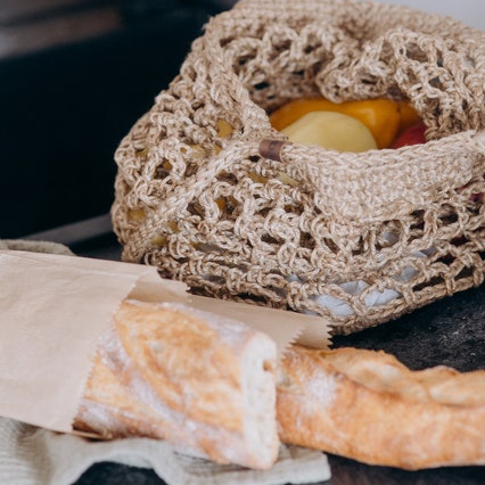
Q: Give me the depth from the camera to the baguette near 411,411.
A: 88.3cm
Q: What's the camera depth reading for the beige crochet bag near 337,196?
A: 96.3cm
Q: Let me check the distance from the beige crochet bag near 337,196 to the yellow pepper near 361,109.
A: 15.2cm
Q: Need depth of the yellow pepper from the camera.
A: 110.1cm
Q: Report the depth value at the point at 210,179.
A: 98.4cm
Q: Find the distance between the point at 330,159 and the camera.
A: 95.7cm
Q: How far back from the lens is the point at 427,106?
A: 106.8cm
